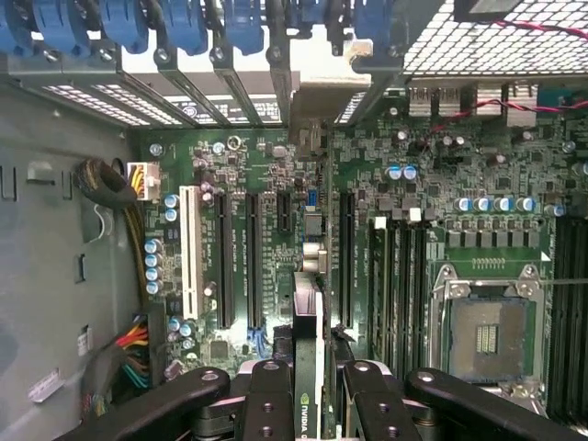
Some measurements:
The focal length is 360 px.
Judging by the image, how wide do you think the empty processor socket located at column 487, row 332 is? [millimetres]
59 mm.
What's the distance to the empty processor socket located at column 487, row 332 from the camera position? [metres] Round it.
0.24 m.
